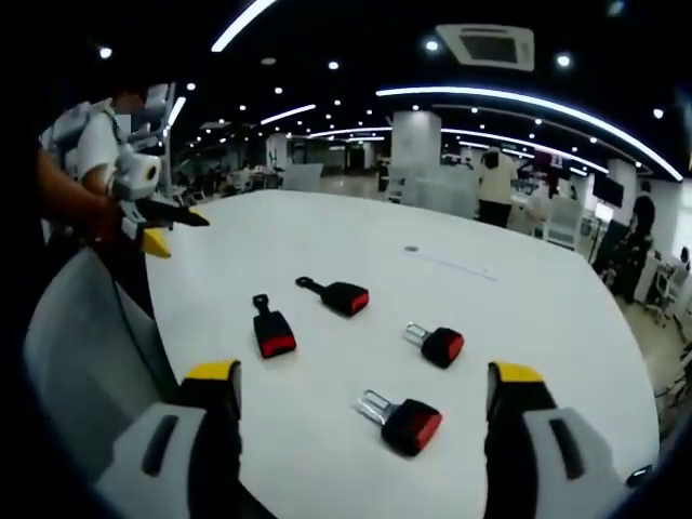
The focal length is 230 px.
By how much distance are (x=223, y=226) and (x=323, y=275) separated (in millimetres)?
617

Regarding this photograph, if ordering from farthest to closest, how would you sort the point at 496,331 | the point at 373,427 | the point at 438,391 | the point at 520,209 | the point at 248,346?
the point at 520,209
the point at 496,331
the point at 248,346
the point at 438,391
the point at 373,427

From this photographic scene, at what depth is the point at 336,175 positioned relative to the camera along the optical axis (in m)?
6.002

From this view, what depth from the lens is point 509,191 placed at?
2.169 meters

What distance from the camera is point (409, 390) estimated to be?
22.8 cm

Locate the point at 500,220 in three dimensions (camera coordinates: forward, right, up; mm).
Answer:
(2381, 1798, 551)

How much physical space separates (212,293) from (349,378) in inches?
12.71

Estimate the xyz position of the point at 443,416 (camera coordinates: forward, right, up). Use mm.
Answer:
(191, 95, -164)

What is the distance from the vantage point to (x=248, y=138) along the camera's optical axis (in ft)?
17.061

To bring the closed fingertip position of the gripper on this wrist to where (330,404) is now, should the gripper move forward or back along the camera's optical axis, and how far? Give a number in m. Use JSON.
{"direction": "forward", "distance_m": 0.086}

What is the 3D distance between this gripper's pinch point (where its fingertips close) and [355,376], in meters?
0.143

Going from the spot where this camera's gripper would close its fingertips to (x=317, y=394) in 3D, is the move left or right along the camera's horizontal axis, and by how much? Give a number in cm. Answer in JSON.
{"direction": "left", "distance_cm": 4.6}

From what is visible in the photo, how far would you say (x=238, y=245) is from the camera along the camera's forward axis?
62.0cm

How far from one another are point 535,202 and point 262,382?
298.5cm

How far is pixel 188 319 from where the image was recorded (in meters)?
0.312

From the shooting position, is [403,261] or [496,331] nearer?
[496,331]

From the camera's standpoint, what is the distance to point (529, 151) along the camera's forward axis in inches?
174.85

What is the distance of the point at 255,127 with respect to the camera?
203.55 inches

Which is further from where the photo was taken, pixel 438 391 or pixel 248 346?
pixel 248 346

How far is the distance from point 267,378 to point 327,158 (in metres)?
6.592

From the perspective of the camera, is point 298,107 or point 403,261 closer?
point 403,261

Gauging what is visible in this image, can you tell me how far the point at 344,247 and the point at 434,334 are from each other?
0.393 metres

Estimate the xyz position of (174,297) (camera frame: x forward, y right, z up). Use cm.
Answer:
(36.1, -37.6, -7.0)

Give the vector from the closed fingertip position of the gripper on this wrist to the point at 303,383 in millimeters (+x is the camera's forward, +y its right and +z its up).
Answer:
(110, -65, -77)

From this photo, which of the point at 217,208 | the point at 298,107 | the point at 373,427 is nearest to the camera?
the point at 373,427

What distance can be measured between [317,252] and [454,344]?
41.9 centimetres

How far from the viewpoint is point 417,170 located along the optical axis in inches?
55.53
